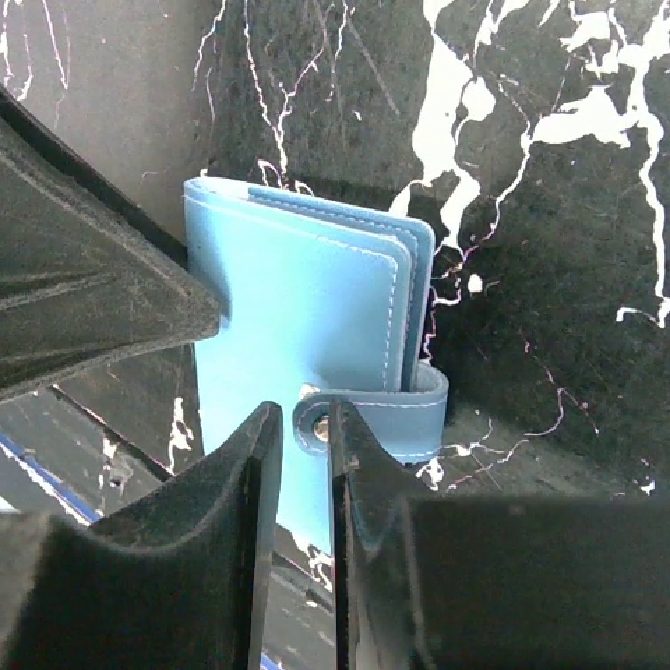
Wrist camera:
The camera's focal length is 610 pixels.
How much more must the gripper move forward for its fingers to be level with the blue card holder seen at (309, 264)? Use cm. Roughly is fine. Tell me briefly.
3 centimetres from the fingertips.
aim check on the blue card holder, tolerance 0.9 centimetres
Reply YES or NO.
NO
